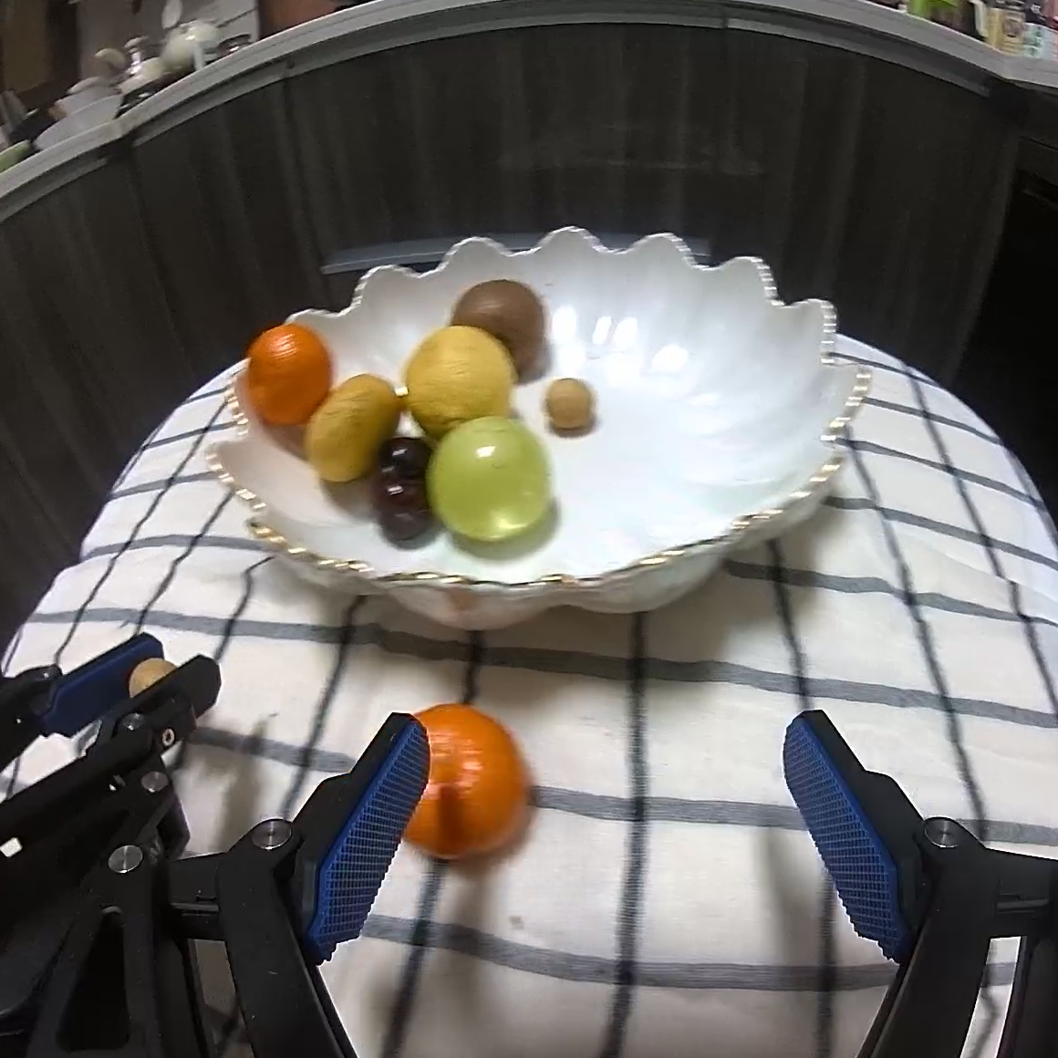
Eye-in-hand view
Operator: Would the brown kiwi at x=500, y=311 have a bigger row number than the green round fruit at x=490, y=476 in an image array where row 0 is the top?
Robot: no
Operator: In a depth visualization where nearer surfaces are drawn brighter, which would appear brighter, the brown kiwi at x=500, y=311 or the loose mandarin at x=469, y=783?
Robot: the loose mandarin
Operator: If the loose mandarin at x=469, y=783 and the brown kiwi at x=500, y=311 were towed in a line straight toward the camera, would the loose mandarin at x=469, y=783 be in front?
Robot: yes
